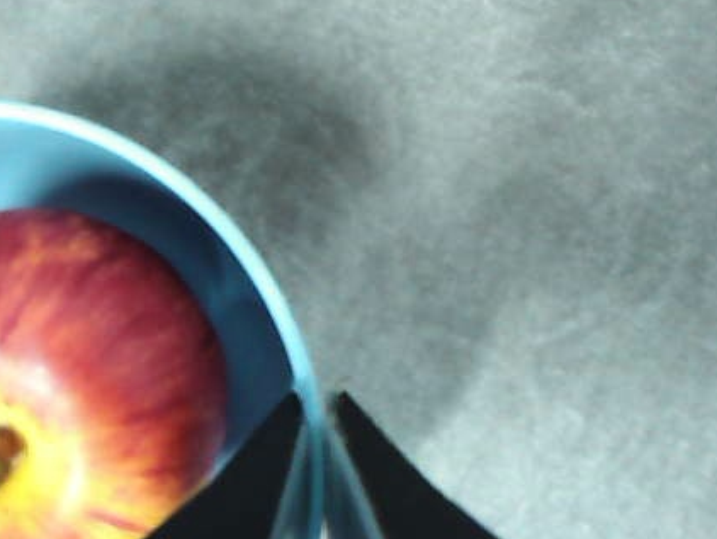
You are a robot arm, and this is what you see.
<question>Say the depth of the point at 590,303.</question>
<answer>Estimated at 16.1 centimeters.</answer>
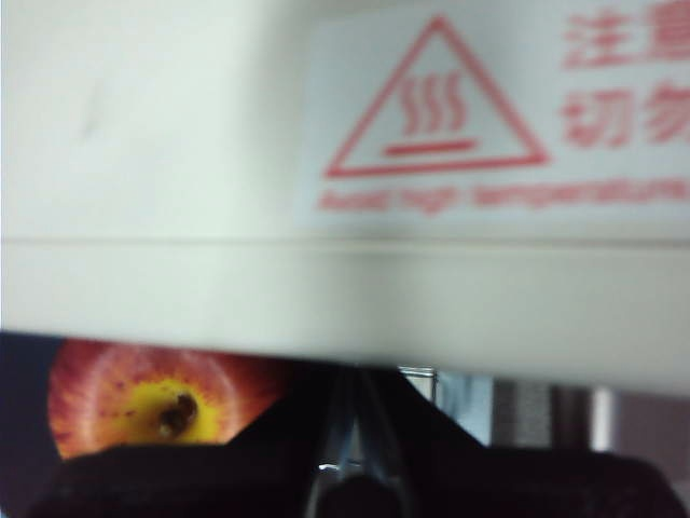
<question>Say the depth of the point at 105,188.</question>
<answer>Estimated at 6.9 centimeters.</answer>
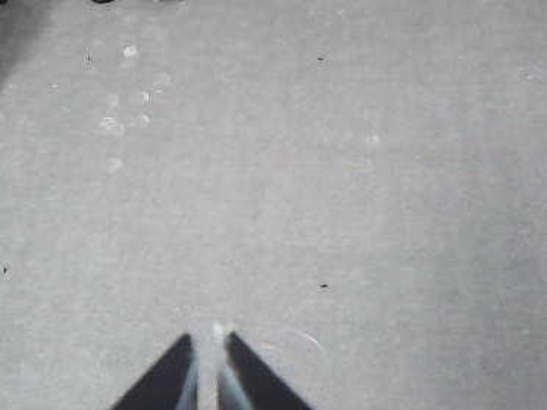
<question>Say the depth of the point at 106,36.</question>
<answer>Estimated at 64.6 centimeters.</answer>
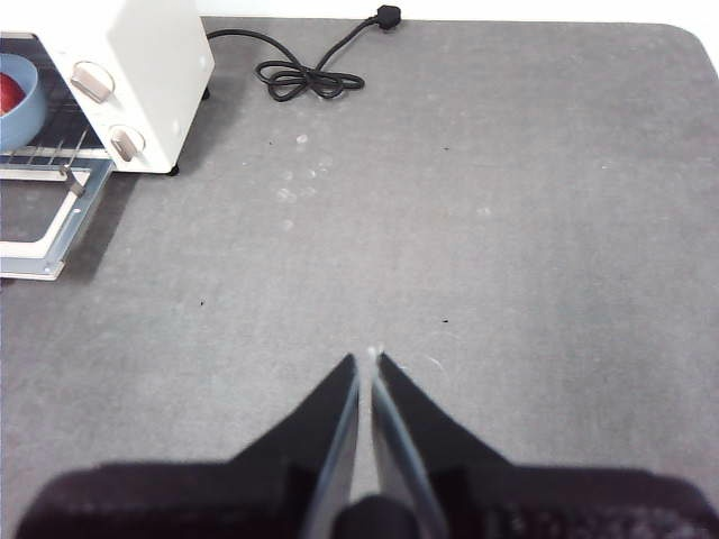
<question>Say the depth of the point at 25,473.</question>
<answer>Estimated at 42.4 centimeters.</answer>
